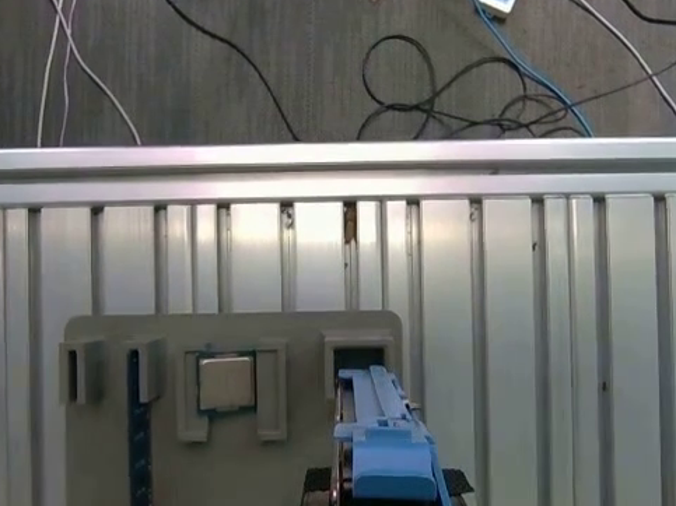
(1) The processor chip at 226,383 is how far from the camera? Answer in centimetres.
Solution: 32.8
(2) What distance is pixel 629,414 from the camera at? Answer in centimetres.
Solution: 34.5
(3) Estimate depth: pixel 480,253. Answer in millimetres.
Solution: 355
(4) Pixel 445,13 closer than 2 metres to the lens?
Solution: Yes.
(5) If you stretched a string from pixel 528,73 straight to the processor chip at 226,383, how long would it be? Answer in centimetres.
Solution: 112.9
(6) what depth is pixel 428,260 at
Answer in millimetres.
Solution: 352
